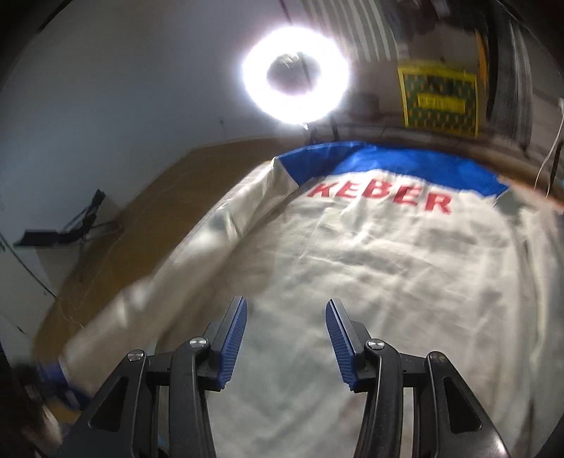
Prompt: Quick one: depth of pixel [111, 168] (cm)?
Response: 155.5 centimeters

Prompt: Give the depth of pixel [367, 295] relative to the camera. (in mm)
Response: 237 millimeters

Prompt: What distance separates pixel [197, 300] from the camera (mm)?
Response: 321 millimeters

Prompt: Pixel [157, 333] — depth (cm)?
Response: 29.5 centimeters

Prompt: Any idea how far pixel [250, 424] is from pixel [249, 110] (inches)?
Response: 78.0 inches

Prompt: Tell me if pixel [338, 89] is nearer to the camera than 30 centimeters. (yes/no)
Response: no

